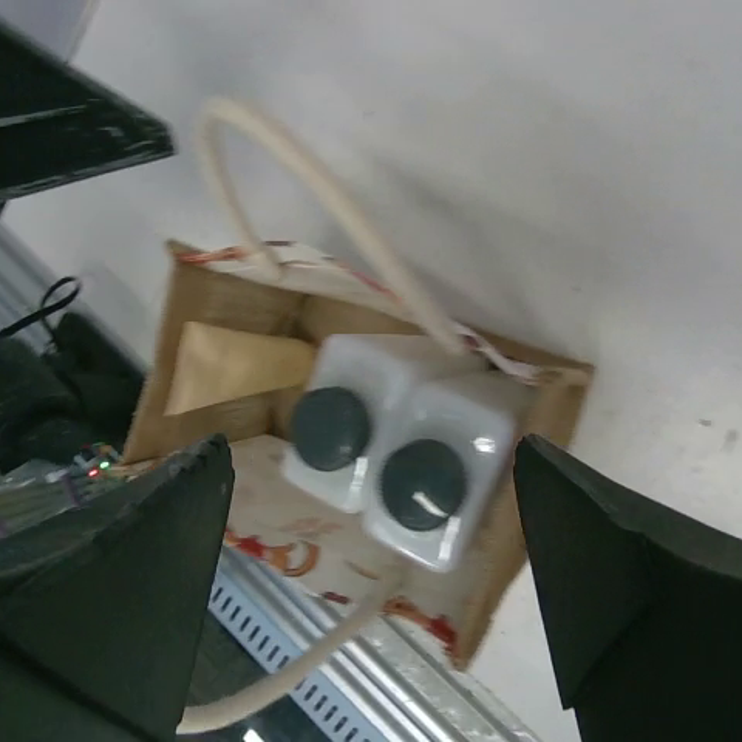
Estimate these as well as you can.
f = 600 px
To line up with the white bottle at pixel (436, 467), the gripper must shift right.
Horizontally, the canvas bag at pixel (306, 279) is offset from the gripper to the left.
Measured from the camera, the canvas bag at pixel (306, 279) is 33.5 centimeters away.
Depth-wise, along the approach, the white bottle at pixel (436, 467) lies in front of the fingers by 4.1 centimeters.
